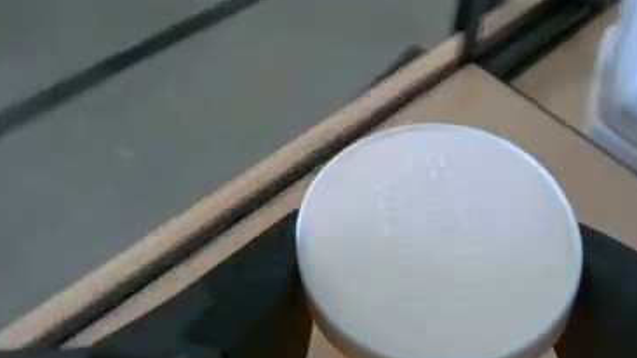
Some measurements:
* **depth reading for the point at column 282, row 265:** 0.08 m
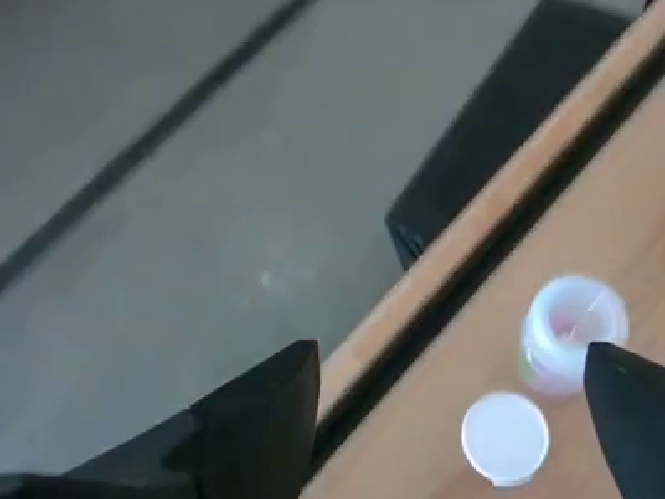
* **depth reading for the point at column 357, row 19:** 1.42 m
